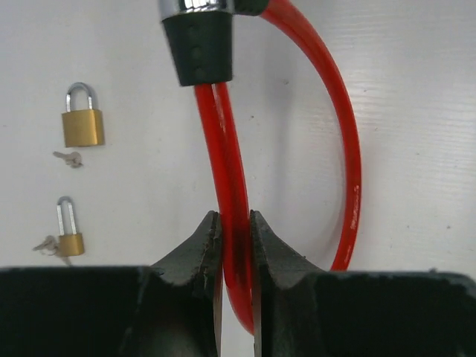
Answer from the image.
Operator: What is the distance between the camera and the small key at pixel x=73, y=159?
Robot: Roughly 13.7 inches from the viewpoint.
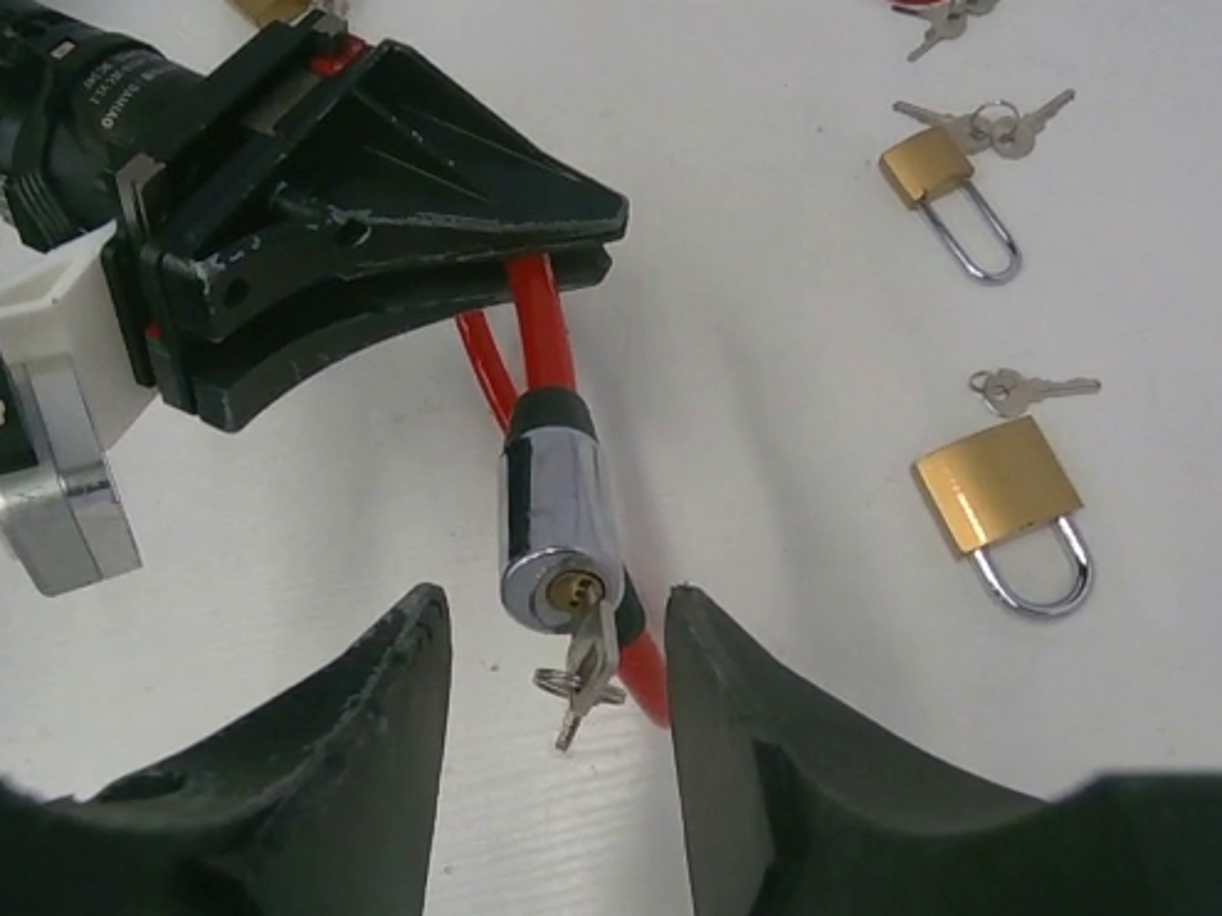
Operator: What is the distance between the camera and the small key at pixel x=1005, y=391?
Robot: Roughly 14.7 inches from the viewpoint.
